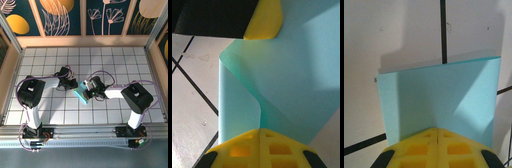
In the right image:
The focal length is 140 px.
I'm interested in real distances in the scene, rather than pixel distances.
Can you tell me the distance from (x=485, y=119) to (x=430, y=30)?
0.090 m

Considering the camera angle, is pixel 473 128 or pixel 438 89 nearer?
pixel 438 89

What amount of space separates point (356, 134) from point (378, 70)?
3.2cm

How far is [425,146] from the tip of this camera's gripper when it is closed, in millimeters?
23

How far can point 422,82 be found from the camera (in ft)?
0.258

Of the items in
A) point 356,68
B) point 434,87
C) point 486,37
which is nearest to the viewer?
point 356,68

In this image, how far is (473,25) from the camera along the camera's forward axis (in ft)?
0.312

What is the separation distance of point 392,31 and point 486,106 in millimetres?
94

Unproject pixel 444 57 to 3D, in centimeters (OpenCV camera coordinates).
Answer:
(1.0, -1.6, 8.7)

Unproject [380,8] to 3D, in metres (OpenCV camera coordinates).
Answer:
(-0.021, -0.034, 0.063)

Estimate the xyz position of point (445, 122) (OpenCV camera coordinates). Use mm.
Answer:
(12, 26, 95)

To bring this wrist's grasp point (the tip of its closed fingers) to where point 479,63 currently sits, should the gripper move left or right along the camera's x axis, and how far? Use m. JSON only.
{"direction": "right", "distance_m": 0.032}

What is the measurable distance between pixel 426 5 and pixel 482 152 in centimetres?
7.8

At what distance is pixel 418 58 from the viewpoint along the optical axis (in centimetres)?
7.7

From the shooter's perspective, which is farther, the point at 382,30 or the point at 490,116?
the point at 490,116

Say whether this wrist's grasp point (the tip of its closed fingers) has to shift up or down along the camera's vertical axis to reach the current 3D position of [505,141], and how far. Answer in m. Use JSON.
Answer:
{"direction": "down", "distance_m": 0.033}

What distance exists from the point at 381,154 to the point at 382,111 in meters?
0.020

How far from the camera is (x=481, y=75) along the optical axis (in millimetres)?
103

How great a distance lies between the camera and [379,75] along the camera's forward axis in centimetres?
6.7

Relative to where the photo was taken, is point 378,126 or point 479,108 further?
point 479,108

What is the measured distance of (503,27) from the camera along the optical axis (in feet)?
0.376

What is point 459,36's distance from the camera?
0.090m

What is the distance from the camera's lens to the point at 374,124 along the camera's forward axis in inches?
2.78

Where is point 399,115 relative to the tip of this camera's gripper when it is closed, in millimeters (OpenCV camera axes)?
(-21, -17, -17)

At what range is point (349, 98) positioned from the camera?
6.2 cm

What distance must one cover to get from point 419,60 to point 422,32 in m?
0.015

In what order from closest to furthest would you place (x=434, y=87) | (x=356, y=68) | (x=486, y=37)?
(x=356, y=68) → (x=434, y=87) → (x=486, y=37)
